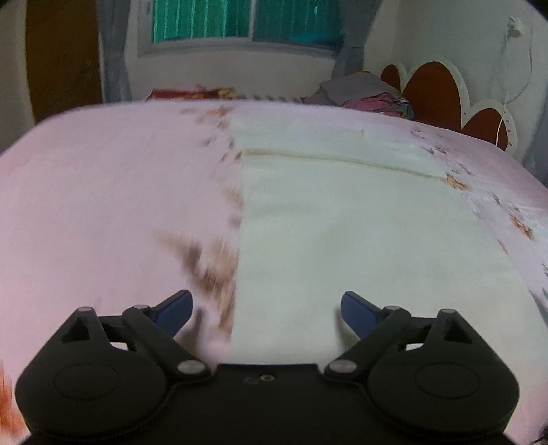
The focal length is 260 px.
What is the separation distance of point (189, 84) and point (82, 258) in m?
1.877

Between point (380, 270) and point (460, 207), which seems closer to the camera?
point (380, 270)

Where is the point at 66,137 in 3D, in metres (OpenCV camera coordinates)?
(-0.436, -0.186, 0.390)

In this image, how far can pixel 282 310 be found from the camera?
0.173 meters

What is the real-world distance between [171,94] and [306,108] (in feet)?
3.627

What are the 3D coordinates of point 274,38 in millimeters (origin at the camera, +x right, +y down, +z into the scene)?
(13, -1406, 1587)

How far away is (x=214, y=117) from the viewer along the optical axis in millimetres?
467

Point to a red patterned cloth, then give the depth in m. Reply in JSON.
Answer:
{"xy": [191, 93], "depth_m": 1.343}

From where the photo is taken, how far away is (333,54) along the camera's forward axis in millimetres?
1697

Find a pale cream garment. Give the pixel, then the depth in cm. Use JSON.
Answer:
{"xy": [343, 219], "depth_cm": 26.1}

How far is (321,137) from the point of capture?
0.436 meters

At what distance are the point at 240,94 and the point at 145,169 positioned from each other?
5.673ft

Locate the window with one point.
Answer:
(239,19)

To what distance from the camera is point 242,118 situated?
0.472 metres

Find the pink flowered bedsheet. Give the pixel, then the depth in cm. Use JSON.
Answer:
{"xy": [101, 191], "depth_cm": 25.9}

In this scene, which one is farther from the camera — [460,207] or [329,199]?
[460,207]

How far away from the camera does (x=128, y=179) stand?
0.924 ft

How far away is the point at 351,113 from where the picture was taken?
2.053 ft

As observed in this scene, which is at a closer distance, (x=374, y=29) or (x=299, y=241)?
(x=299, y=241)

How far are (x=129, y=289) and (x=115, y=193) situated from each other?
0.146 m

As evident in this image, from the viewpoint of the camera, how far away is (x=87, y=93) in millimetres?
1392

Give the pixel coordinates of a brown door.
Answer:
(63, 57)
